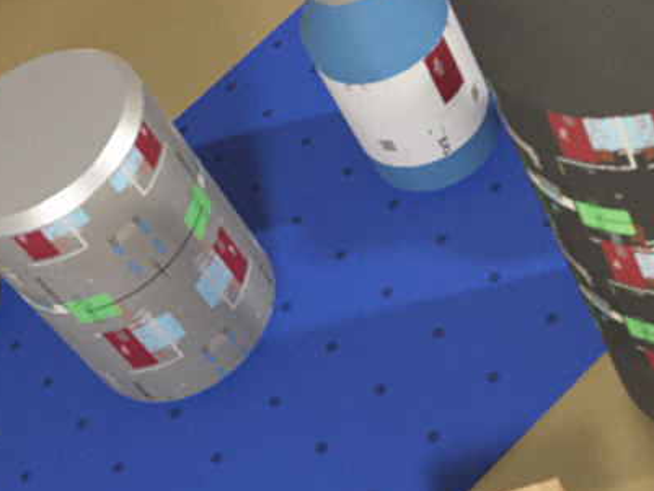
Depth estimate for the bottle at [392, 54], please.
=> 17.5 in
Depth estimate for the can at [106, 224], please.
=> 16.3 in
Does the surface at [103, 84] appear closer to the camera than the surface at [643, 162] in this picture? True or false?
=> False
So how far away from us is the surface at [212, 190] in this picture?
=> 18.1 in
Camera-to-surface at [62, 131] range?
=> 16.5 in
How far from the camera would you say the surface at [304, 261] is?
=> 19.7 in
